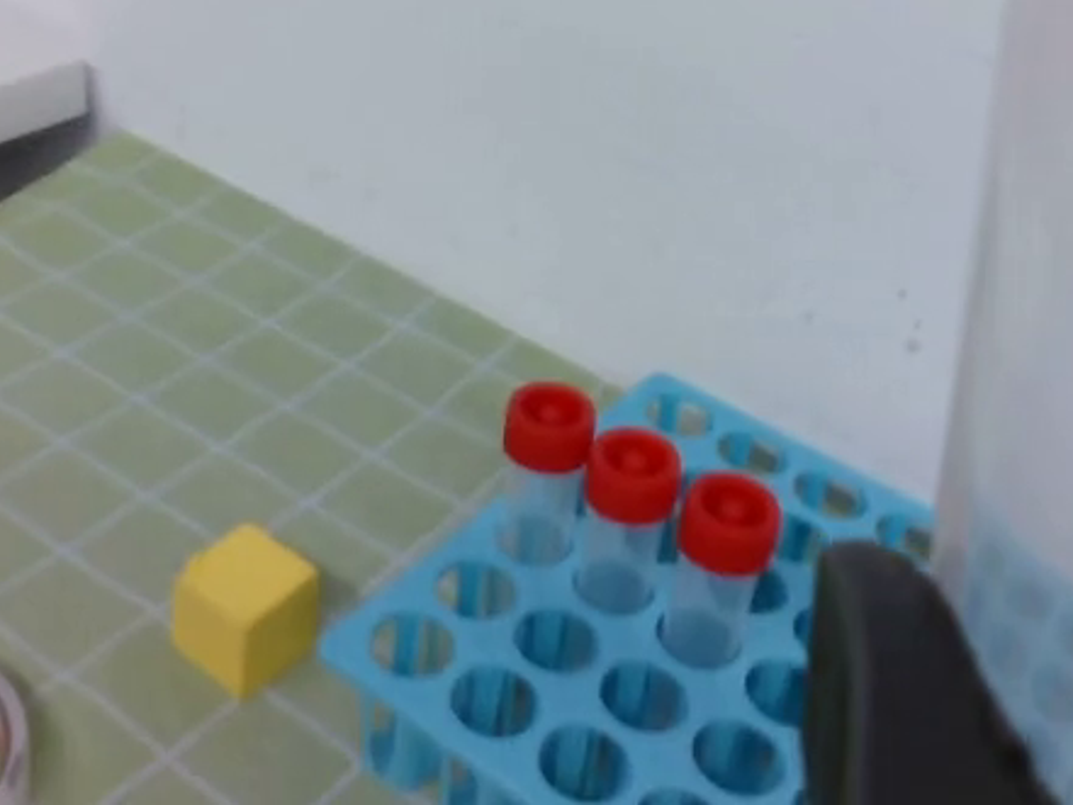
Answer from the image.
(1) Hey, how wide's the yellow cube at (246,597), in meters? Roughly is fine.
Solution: I'd say 0.06 meters.
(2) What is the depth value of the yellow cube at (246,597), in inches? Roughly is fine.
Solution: Maybe 20 inches.
